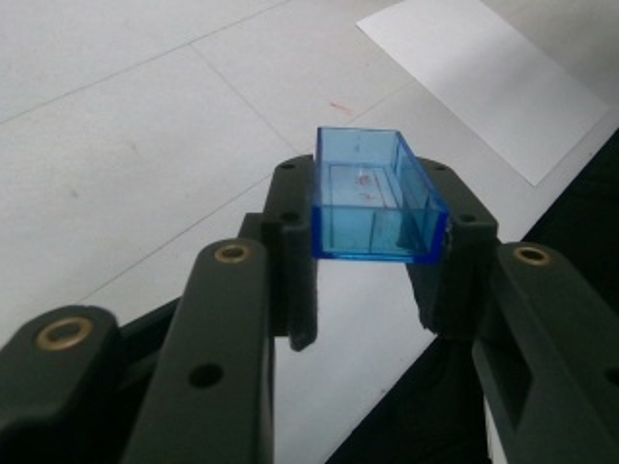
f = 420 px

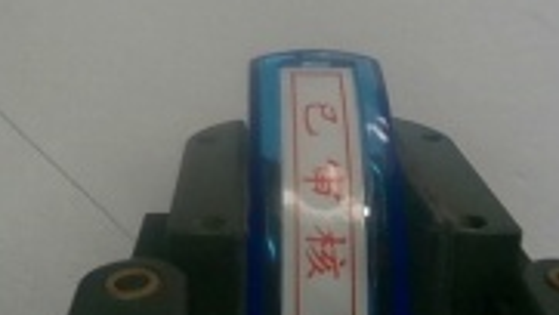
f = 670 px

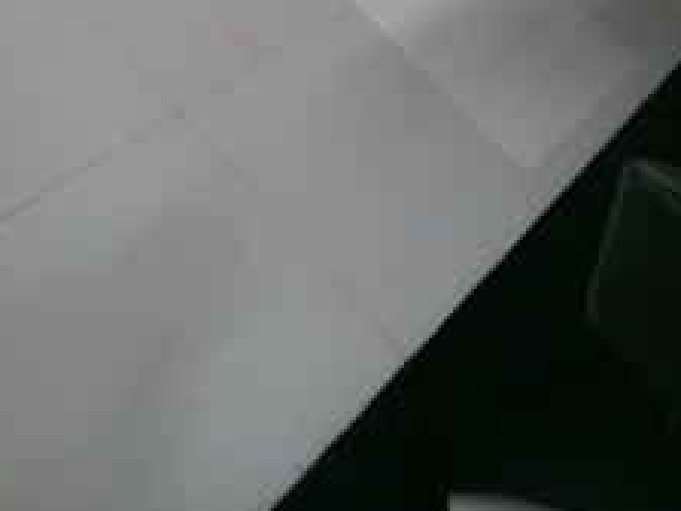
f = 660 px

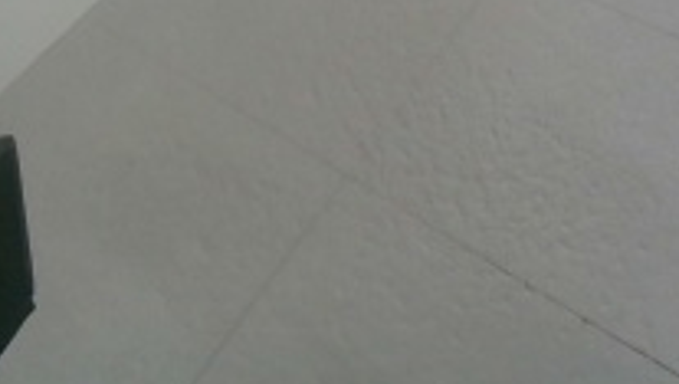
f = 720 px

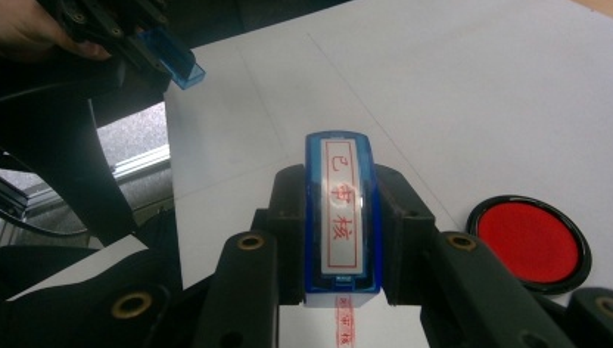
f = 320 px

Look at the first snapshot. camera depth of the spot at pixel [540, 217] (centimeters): 22.4
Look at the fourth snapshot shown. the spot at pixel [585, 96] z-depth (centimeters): 20.4
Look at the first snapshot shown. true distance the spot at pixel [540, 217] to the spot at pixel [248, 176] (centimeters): 15.9
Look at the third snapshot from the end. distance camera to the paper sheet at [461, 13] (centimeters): 29.2
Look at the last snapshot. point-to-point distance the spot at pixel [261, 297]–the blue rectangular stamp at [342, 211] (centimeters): 3.7
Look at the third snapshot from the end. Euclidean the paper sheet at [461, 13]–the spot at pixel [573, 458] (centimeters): 18.1
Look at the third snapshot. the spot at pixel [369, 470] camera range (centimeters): 20.1
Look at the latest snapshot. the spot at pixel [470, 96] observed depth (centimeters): 30.7
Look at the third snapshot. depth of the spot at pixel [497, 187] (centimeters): 25.8
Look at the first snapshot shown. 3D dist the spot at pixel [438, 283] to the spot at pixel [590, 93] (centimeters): 27.3
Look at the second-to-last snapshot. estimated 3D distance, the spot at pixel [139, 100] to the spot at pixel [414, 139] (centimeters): 8.2
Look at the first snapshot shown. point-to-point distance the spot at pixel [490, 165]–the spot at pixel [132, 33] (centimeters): 20.9
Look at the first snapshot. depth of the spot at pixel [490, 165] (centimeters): 23.3
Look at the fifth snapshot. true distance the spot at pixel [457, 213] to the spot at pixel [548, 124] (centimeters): 12.6
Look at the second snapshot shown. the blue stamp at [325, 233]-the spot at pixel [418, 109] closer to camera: blue stamp at [325, 233]
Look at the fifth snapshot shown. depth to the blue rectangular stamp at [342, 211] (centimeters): 8.6
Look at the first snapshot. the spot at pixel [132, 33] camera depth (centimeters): 22.9
